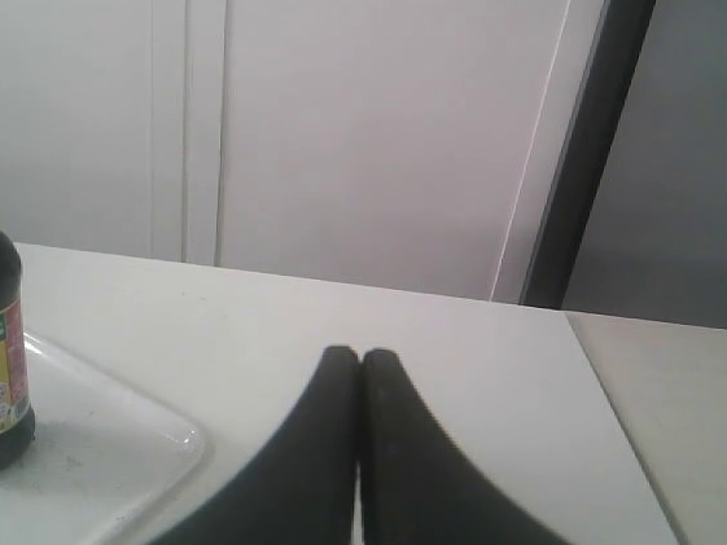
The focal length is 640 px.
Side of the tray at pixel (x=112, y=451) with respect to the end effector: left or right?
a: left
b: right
a
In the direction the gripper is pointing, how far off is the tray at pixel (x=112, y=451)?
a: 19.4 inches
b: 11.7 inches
b
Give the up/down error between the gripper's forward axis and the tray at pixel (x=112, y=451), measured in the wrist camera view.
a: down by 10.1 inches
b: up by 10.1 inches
a
